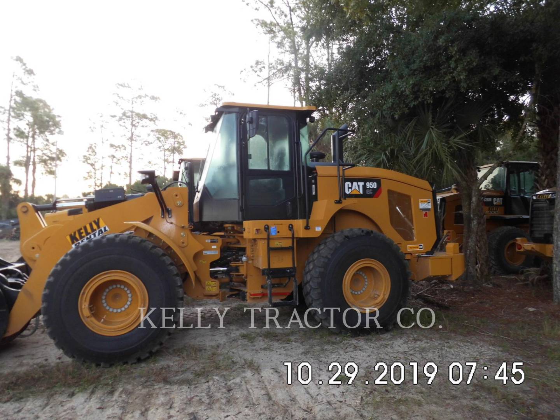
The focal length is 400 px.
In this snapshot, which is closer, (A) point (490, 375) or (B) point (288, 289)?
(A) point (490, 375)

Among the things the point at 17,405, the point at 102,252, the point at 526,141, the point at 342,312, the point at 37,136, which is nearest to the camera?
the point at 17,405

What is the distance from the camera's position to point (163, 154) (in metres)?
28.5

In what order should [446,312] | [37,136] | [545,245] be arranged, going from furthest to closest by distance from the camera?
[37,136]
[545,245]
[446,312]

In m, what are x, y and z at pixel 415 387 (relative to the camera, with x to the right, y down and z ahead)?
(1.14, 1.50, 3.39)

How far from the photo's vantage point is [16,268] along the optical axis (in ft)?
15.3

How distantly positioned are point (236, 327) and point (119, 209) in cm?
207

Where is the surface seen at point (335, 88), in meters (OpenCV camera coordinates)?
(1.14, -2.50, 8.29)

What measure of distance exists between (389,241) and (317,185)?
1097 millimetres

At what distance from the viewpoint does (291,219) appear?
4.78m

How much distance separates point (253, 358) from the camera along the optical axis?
407 cm

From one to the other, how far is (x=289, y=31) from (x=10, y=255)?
12.7 meters

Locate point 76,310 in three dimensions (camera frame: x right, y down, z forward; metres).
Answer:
(-1.89, 0.93, 3.74)

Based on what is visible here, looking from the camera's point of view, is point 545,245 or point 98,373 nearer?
point 98,373

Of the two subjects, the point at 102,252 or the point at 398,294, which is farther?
the point at 398,294

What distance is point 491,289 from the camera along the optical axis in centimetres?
727

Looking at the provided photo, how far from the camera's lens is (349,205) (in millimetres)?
4902

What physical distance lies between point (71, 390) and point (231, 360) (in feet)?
4.64

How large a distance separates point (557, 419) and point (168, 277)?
3.41 metres

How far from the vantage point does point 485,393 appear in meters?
3.26

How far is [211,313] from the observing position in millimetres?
5891

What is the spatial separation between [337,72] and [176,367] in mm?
6491

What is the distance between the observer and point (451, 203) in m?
9.55
